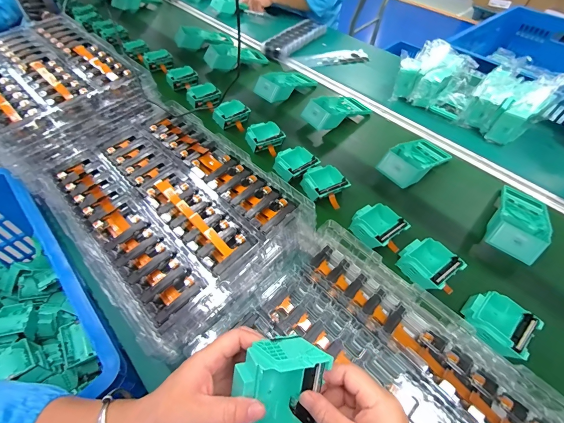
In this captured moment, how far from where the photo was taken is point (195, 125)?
1.706 feet

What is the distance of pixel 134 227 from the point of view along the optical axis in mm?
397

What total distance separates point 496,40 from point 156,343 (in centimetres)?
176.7

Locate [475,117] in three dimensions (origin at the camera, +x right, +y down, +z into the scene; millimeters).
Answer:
(487, -237, 712)

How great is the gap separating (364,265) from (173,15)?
4.565 feet

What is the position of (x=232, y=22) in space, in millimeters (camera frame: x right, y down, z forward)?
(-203, -775, 1156)

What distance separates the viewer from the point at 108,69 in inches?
20.58

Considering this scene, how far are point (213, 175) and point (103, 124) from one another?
24.1 centimetres

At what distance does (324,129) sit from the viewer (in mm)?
691

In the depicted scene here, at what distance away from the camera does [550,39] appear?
1216 millimetres

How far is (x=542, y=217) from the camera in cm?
54.3

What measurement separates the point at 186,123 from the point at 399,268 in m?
0.47

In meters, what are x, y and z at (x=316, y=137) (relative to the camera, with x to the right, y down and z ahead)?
(0.087, -0.188, 0.710)

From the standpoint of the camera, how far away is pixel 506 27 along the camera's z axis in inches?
49.83

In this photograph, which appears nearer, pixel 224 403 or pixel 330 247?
pixel 224 403

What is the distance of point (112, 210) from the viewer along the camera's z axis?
1.367 ft

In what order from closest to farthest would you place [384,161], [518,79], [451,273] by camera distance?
1. [451,273]
2. [384,161]
3. [518,79]

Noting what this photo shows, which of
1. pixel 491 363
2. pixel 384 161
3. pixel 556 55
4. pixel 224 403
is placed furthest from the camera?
pixel 556 55

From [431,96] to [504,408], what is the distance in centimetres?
68.9

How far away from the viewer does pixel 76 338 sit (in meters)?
0.51

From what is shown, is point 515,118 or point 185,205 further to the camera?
point 515,118

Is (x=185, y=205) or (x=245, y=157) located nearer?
(x=185, y=205)
